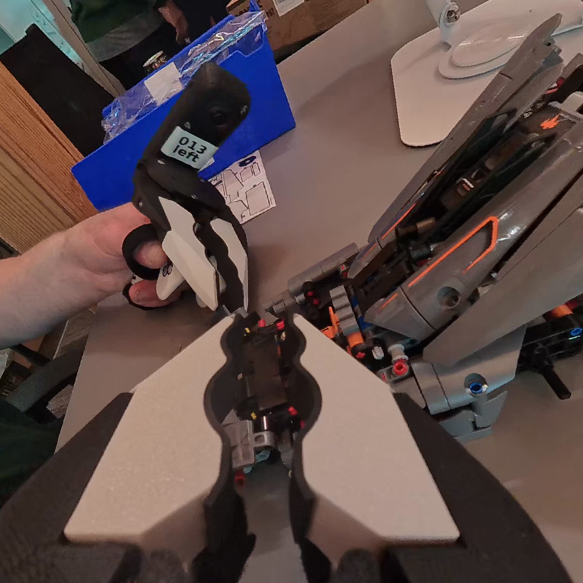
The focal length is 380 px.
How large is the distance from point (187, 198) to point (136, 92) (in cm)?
24.4

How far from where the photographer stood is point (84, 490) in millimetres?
62

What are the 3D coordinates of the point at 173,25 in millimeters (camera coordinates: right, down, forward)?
(-552, -1174, 1928)

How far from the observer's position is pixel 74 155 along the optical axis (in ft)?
2.596

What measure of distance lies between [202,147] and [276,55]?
0.760 metres

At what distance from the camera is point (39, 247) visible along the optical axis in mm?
369

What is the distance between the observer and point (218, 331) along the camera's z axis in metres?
0.118

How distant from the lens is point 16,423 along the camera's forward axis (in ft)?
1.244

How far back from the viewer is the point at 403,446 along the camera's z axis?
0.078 metres

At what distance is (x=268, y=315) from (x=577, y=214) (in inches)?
8.11

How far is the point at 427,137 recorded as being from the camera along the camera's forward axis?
365mm

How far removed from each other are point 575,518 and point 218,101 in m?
0.321

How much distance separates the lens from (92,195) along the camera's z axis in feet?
1.688

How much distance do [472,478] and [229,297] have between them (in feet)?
0.735

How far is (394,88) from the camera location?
1.511ft

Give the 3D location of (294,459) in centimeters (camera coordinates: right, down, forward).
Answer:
(0.0, 3.4, 7.3)

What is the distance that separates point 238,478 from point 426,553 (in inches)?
6.12

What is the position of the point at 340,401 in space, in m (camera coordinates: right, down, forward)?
(0.011, 0.027, 0.090)
